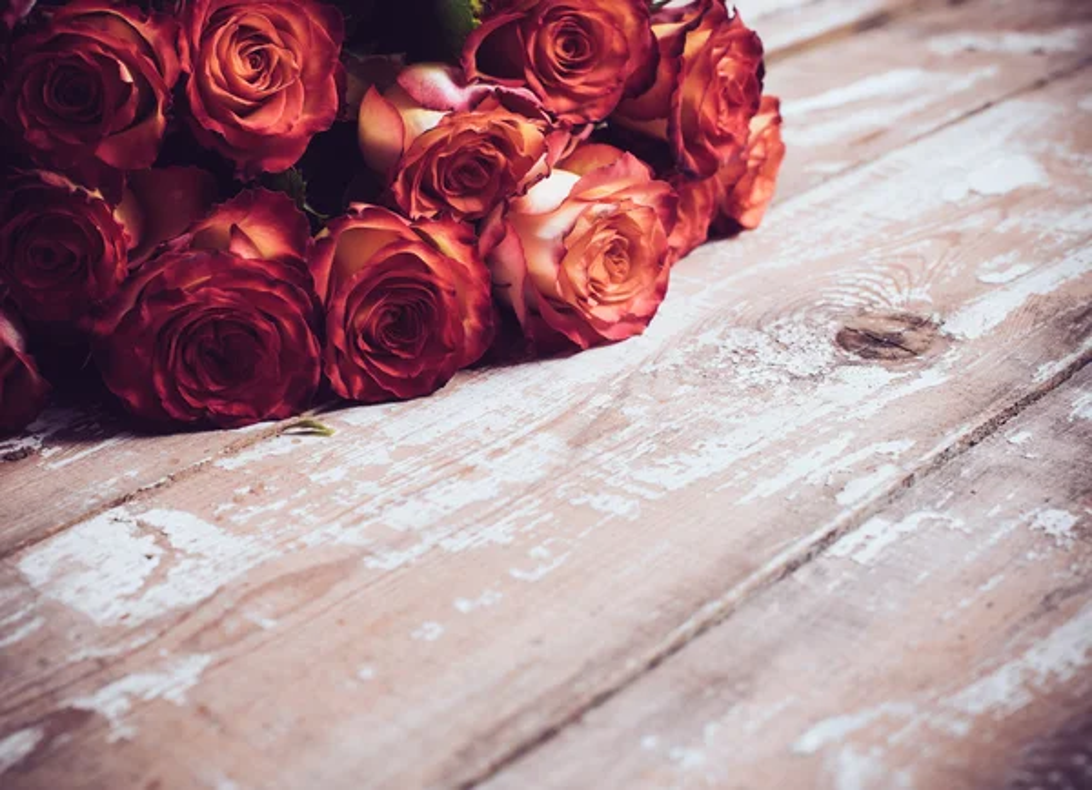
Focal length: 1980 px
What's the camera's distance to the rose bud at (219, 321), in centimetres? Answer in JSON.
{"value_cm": 47.7}
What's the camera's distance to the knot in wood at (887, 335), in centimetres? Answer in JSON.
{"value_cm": 52.5}
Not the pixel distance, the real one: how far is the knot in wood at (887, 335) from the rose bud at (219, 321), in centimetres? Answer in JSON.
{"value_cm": 17.6}
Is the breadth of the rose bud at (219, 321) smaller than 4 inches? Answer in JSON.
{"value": true}
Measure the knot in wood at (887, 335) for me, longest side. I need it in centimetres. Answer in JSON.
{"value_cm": 2.7}
